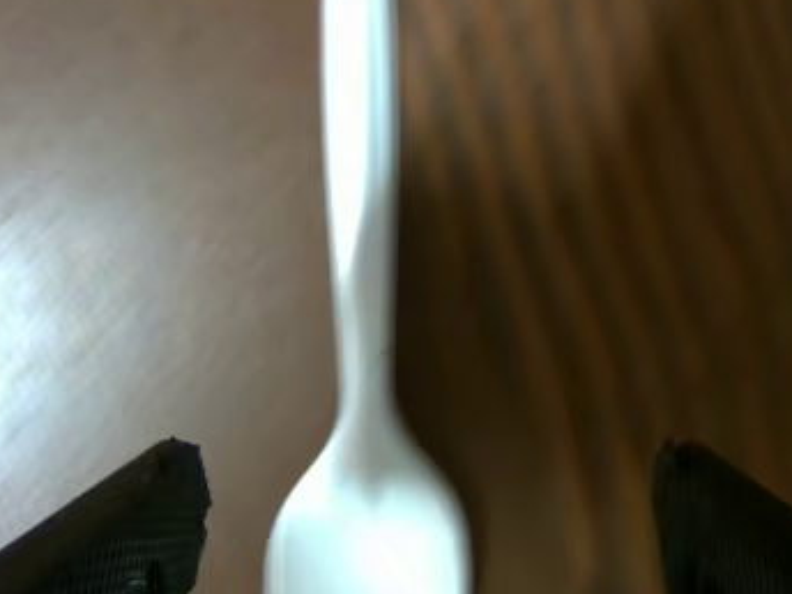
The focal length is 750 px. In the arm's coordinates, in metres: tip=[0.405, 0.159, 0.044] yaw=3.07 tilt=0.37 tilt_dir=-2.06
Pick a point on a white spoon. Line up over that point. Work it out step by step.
White spoon: at (367, 542)
Where the gripper would land: (373, 357)
Offset right in the image ≈ -0.001 m
Offset up in the image ≈ -0.036 m
Image right, in the arm's axes = (cos(yaw), sin(yaw)) = (cos(3.07), sin(3.07)) = (-0.997, 0.072)
Image up, in the arm's axes = (-sin(yaw), cos(yaw)) = (-0.072, -0.997)
Move = offset right × image right + offset up × image up = -0.001 × (-0.997, 0.072) + (-0.036) × (-0.072, -0.997) = (0.004, 0.036) m
Target = tip + move = (0.405, 0.159) + (0.004, 0.036) = (0.409, 0.195) m
Length of the move = √(0.004² + 0.036²) = 0.036 m
Lined up to begin with (within 0.02 m)? 0.036 ≥ 0.02, so no
